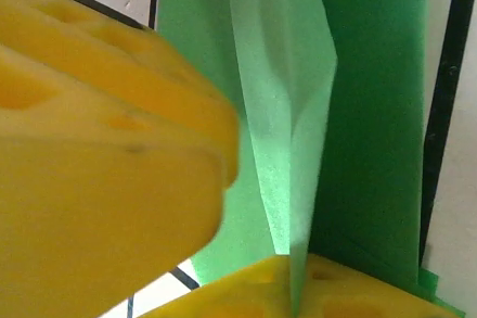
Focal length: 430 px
Q1. Measured only along the gripper's pointing direction, how far away from the fingertips is the paper at (369, 17), in centimeters?
A1. 1.1 centimetres

Q2. how far left-right is the paper at (369, 17) relative to the hand
In centimeters, please.
A2. 1.4 centimetres to the right

